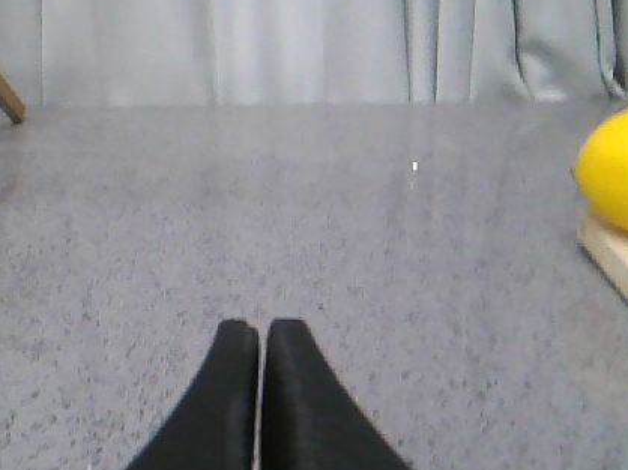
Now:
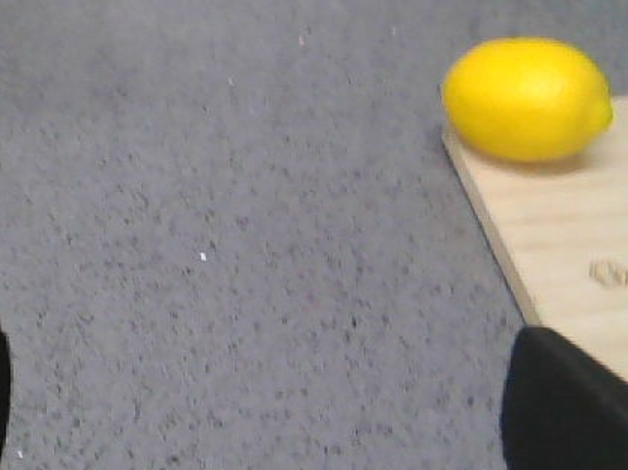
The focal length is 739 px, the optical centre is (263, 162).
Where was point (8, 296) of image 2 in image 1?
[99, 330]
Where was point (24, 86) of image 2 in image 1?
[139, 184]
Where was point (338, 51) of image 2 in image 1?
[455, 174]
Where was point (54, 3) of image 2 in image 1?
[174, 134]
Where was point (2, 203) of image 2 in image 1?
[104, 262]
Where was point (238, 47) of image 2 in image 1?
[350, 167]
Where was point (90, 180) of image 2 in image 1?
[195, 251]
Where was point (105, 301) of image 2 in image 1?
[202, 343]
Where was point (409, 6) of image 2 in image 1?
[527, 148]
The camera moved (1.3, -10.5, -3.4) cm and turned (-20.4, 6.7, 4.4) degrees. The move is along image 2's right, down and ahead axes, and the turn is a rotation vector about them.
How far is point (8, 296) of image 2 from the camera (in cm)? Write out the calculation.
Match in image 1: (99, 330)
Lens distortion: small
With the camera's turn undone = (99, 330) rotated by (20.4, -6.7, -4.4) degrees = (12, 80)
Disparity in y = 80 - 296 = -216 px
Pixels from centre = 80 - 162 = -82 px
Depth = (focal length * move down - pixels from centre * move ahead) / disparity = (739 * (-10.5) - (-82) * (-3.4)) / (-216) = (-7759.5 - 278.8) / (-216) = -8038.3 / (-216) = 37.2 cm
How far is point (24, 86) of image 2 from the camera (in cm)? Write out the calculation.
Match in image 1: (139, 184)
Lens distortion: small
With the camera's turn undone = (139, 184) rotated by (20.4, -6.7, -4.4) degrees = (29, -77)
Disparity in y = -77 - 86 = -163 px
Pixels from centre = -77 - 162 = -239 px
Depth = (focal length * move down - pixels from centre * move ahead) / disparity = (739 * (-10.5) - (-239) * (-3.4)) / (-163) = (-7759.5 - 812.6) / (-163) = -8572.1 / (-163) = 52.6 cm
